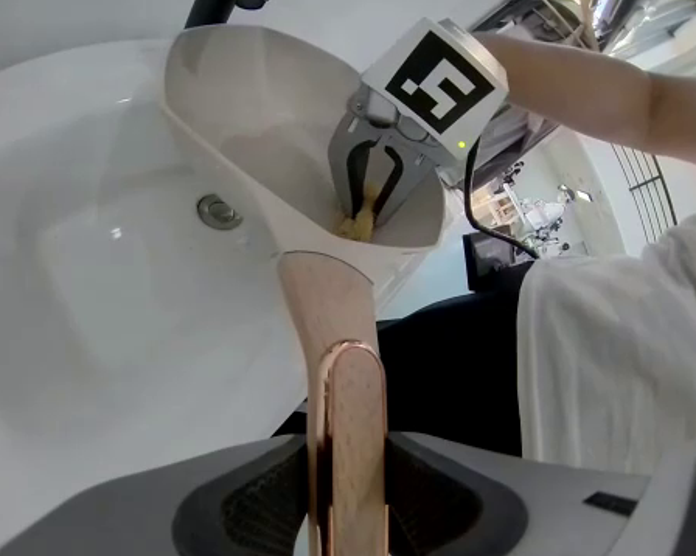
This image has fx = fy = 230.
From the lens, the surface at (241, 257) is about 28.4 centimetres away.
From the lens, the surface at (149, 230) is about 23.2 centimetres away.
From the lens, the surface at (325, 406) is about 8.5 centimetres away.
